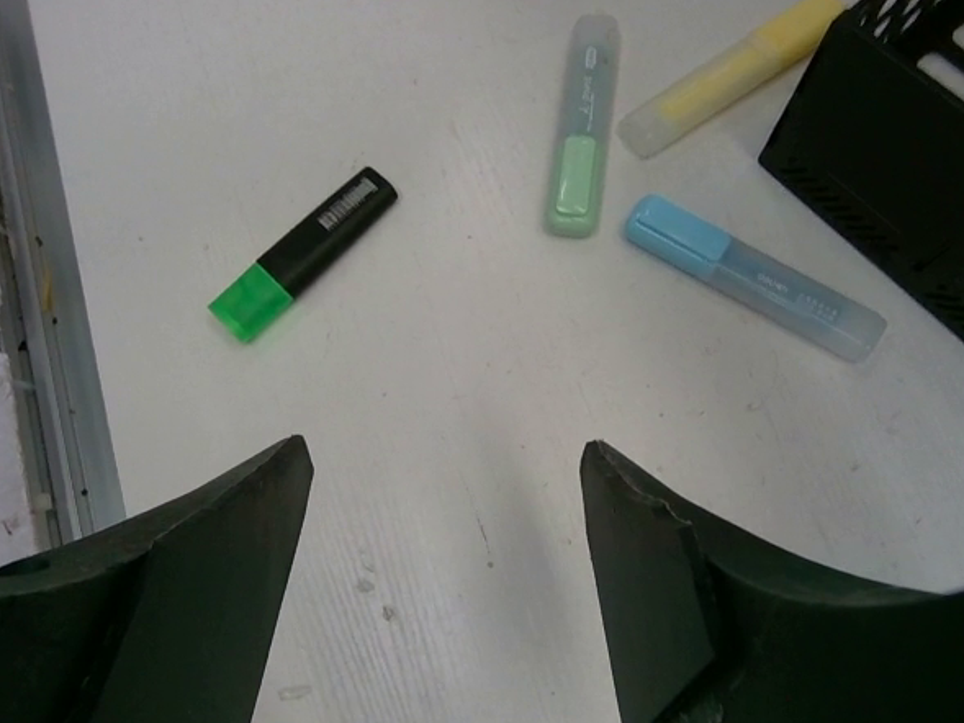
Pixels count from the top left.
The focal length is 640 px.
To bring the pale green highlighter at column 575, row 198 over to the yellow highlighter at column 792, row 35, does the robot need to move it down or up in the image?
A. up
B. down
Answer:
A
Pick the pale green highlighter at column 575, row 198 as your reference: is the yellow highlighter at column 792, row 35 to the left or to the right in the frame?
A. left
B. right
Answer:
B
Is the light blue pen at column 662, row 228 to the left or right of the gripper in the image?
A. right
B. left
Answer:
A
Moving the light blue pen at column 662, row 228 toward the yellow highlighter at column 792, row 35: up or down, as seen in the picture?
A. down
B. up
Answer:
B
